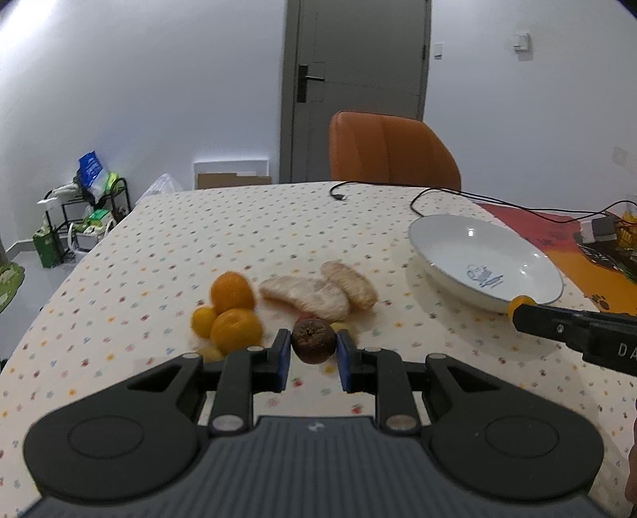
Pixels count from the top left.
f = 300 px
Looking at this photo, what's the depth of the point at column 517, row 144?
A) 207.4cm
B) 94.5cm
B)
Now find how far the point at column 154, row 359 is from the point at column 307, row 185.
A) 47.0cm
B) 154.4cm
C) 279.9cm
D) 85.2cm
A)
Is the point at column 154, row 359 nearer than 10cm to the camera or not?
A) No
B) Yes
A)
